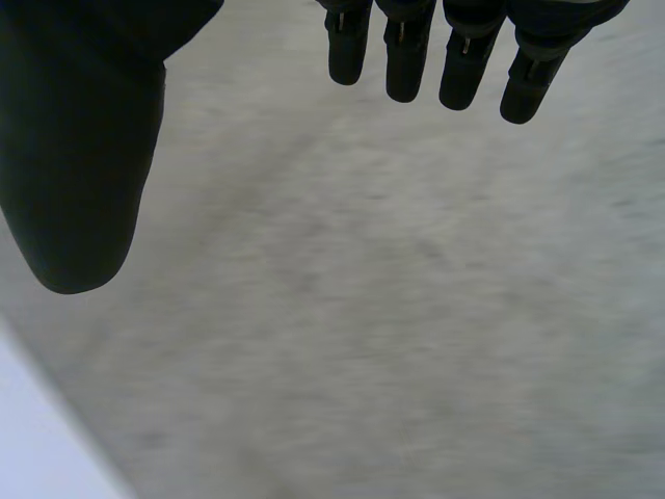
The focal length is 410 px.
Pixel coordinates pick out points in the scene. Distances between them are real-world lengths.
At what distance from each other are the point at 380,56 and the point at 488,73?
19.3 cm

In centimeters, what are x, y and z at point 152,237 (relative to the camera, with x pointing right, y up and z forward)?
(-29.0, 1.4, 67.1)

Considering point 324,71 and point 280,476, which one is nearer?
point 280,476

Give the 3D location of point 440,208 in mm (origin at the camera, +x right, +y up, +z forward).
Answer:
(180, 61, 664)

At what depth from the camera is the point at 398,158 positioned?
0.688 meters

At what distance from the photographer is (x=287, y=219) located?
66.9 cm

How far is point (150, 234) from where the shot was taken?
0.672 metres

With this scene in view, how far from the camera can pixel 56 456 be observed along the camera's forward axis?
0.526 meters

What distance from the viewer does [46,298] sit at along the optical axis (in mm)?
654

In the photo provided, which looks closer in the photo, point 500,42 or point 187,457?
point 187,457

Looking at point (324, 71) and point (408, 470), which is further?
point (324, 71)

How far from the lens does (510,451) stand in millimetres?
573

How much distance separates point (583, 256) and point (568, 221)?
0.191 ft

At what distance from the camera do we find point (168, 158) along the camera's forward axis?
2.310 feet

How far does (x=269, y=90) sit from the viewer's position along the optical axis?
0.728m

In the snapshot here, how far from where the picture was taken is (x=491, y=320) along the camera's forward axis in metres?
0.618

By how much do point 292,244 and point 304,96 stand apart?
0.271 m

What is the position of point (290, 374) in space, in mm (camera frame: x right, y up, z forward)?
(-57, -192, 610)

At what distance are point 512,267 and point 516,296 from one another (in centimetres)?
4.5

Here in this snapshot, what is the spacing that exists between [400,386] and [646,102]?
0.640 meters

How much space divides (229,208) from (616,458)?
0.681m
